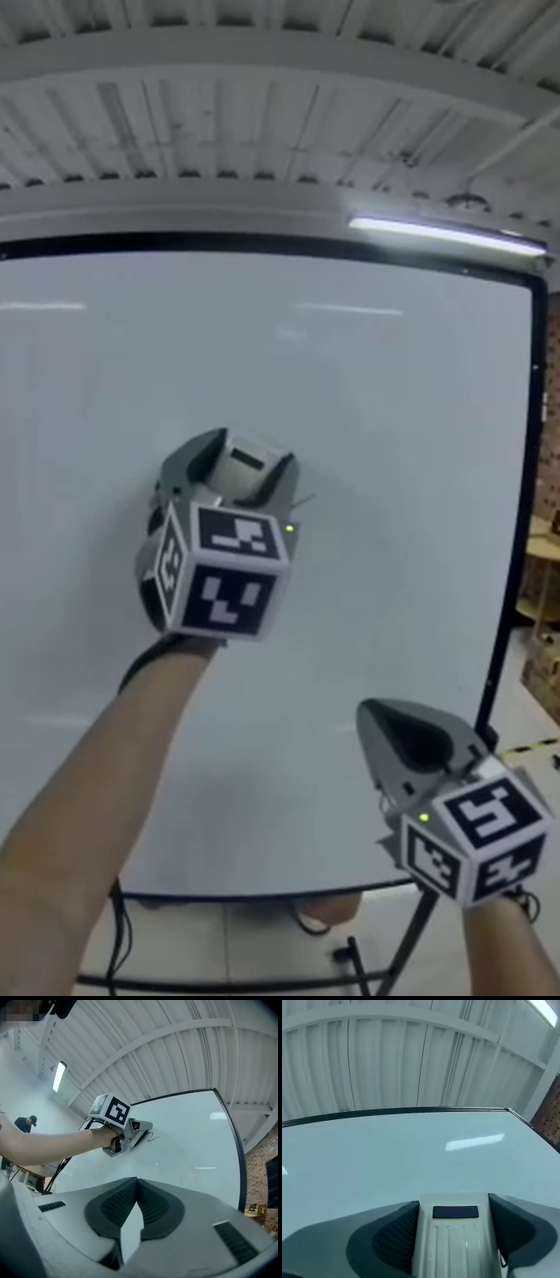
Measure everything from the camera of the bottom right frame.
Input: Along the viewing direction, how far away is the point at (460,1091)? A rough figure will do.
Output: Approximately 138 cm.
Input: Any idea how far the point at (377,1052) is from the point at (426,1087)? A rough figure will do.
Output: I get 58 cm.
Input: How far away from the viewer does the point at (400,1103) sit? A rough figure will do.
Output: Roughly 135 cm.
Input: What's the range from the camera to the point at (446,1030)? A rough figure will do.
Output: 90 cm, roughly.
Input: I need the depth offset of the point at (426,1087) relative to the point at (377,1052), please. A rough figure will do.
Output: Around 32 cm, I think.
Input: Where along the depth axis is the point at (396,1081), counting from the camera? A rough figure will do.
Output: Maybe 117 cm.
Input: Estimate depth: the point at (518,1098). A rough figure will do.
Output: It's 158 cm away.
